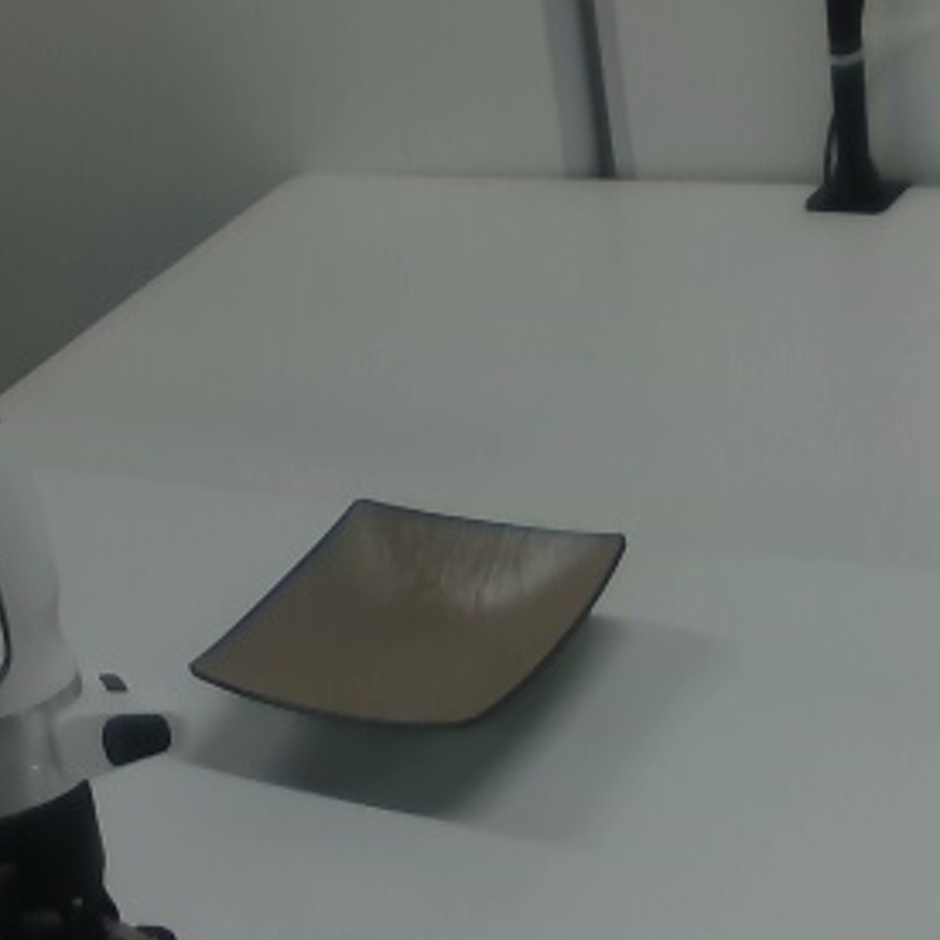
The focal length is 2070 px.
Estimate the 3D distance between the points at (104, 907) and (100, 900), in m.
0.005
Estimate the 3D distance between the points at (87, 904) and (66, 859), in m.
0.027
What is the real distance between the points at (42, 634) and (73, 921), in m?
0.142
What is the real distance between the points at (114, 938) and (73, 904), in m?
0.025
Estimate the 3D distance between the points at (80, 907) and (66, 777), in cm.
6.8
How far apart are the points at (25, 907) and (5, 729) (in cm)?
9.2
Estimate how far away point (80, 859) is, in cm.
96.1
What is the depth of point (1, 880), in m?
0.943
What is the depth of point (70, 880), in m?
0.956
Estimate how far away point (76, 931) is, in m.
0.969
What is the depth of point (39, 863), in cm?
94.4
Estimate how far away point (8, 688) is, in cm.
90.8
